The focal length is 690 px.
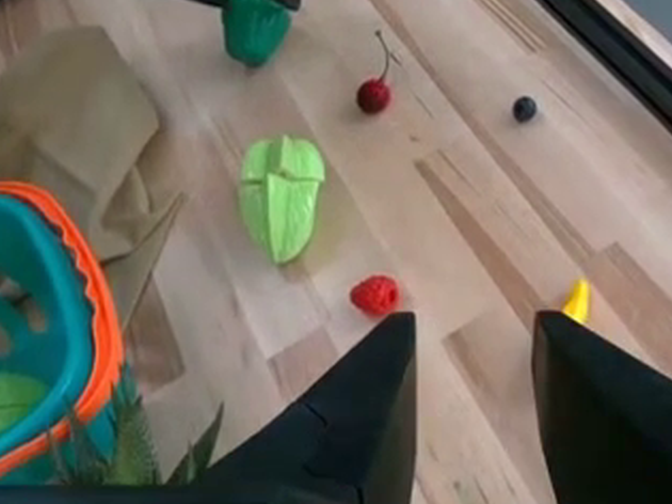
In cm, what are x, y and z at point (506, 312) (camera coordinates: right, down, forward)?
(9.4, 3.3, 37.3)

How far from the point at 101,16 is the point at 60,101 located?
5.57 inches

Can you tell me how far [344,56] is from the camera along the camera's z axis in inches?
19.54

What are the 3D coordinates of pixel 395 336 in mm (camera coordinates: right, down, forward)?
(8, 11, 95)

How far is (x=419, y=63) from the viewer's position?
1.550 feet

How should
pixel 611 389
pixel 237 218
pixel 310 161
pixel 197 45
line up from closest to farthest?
1. pixel 611 389
2. pixel 310 161
3. pixel 237 218
4. pixel 197 45

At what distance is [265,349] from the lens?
1.338ft

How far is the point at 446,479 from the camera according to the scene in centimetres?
34.4

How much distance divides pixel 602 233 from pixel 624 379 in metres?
0.32

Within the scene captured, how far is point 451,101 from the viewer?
449 mm

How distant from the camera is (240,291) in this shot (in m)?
0.43

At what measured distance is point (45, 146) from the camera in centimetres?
48.8

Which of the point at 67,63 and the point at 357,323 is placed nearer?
the point at 357,323

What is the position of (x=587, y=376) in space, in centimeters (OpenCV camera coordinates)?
(2.9, 1.4, 7.8)

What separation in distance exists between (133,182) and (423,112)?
0.653 feet

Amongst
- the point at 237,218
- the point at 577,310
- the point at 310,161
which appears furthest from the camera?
the point at 237,218

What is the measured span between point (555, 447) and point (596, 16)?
1.385 feet

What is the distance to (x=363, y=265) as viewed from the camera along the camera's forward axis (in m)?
0.41

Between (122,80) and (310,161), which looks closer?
(310,161)

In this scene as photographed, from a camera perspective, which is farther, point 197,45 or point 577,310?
point 197,45

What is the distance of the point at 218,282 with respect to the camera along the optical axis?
1.439 feet

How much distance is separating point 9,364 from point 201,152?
0.587 ft

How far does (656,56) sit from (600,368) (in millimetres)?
396
